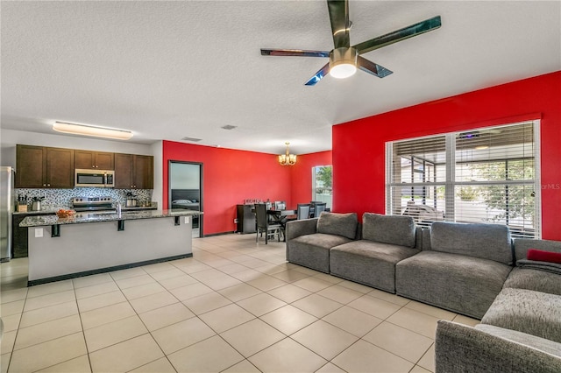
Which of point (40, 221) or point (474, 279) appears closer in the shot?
point (474, 279)

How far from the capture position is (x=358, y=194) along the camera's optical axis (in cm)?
457

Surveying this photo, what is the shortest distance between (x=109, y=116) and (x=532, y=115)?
588cm

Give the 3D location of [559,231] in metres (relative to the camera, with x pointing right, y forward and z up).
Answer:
(2.98, 2.78, -0.48)

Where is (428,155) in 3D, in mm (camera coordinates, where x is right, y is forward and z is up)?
(2181, 3846, 460)

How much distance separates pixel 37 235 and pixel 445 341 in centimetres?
470

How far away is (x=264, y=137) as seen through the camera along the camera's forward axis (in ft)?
20.4

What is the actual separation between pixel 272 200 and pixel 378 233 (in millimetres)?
5113

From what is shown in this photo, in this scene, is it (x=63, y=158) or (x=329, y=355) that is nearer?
(x=329, y=355)

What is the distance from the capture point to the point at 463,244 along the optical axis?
10.3ft

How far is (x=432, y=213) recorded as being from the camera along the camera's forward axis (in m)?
3.80

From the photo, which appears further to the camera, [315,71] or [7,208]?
[7,208]

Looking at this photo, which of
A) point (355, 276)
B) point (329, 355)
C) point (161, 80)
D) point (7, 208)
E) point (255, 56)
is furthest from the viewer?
point (7, 208)

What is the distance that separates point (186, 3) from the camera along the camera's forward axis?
179 centimetres

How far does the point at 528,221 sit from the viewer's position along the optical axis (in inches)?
119

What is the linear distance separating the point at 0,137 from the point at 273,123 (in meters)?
5.38

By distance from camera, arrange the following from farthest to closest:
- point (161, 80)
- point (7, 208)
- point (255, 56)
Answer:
point (7, 208) > point (161, 80) > point (255, 56)

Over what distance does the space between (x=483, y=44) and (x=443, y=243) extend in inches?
88.4

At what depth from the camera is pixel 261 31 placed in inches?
82.7

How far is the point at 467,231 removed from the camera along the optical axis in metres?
3.15

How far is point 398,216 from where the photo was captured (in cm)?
382

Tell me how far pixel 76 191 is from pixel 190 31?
5.67 metres

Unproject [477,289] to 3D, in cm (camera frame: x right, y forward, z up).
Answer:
(192, 254, -100)
